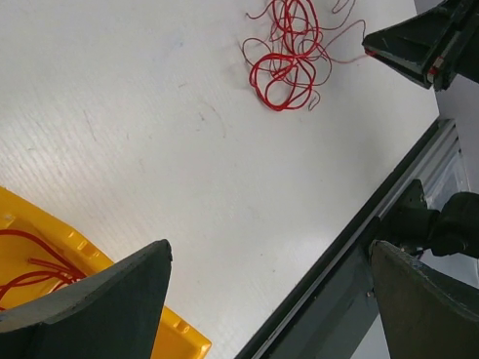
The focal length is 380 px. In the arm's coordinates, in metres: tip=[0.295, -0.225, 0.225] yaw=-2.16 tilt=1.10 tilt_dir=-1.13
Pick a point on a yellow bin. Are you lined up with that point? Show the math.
Yellow bin: at (180, 347)
Going straight down, the gripper lands at: (81, 224)
Error right in the image ≈ 0.046 m
Error up in the image ≈ -0.090 m
Image right, in the arm's axes = (cos(yaw), sin(yaw)) = (cos(-2.16), sin(-2.16)) = (-0.556, -0.831)
Image up, in the arm's axes = (-sin(yaw), cos(yaw)) = (0.831, -0.556)
Move = error right * image right + error up * image up = 0.046 * (-0.556, -0.831) + (-0.090) * (0.831, -0.556) = (-0.100, 0.012) m
New position = tip + move = (0.295, -0.225) + (-0.100, 0.012) = (0.195, -0.213) m
Distance to move = sqrt((-0.100)^2 + 0.012^2) = 0.101 m
Lined up (within 0.02 m)? 0.101 >= 0.02, so no
